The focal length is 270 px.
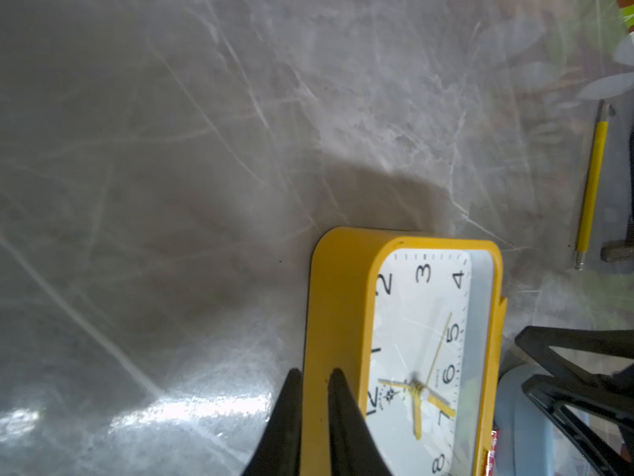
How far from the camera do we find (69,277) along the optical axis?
88 millimetres

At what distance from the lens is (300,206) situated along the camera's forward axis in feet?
0.422

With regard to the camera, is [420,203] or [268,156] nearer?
[268,156]

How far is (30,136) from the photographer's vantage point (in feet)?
0.264

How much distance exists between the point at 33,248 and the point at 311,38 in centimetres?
13.2

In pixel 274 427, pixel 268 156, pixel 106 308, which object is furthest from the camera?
pixel 268 156

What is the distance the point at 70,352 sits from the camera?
9.0 cm

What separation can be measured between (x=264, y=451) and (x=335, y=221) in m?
0.098

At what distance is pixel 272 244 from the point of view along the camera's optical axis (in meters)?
0.123

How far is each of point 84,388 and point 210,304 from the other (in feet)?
0.156

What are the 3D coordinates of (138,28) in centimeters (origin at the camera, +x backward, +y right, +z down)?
(-9.1, -6.2, -6.8)

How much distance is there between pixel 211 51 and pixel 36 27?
0.166 ft

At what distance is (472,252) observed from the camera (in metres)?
0.145

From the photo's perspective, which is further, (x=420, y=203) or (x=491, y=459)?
(x=491, y=459)

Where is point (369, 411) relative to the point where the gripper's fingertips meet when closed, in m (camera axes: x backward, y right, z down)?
(-0.027, 0.025, 0.024)

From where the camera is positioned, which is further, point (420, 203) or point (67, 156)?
point (420, 203)

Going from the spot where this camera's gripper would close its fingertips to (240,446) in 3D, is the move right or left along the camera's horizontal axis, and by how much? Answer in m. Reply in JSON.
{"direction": "left", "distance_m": 0.035}

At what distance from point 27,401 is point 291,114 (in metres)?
0.136

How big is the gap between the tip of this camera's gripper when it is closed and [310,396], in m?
0.038

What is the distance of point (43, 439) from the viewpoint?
88 mm

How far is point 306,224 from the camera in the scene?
13.1cm

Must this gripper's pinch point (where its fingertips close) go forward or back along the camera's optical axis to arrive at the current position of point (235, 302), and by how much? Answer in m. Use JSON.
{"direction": "forward", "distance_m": 0.021}

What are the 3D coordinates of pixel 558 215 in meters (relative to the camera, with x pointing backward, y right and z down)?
(-0.279, 0.250, -0.021)

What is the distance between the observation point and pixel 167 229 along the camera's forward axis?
0.101 meters

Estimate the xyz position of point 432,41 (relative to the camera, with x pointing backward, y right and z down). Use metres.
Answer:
(-0.165, 0.071, -0.114)

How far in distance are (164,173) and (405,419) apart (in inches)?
6.03

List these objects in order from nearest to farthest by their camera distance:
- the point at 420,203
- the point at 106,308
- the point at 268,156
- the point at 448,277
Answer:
the point at 106,308 < the point at 268,156 < the point at 448,277 < the point at 420,203
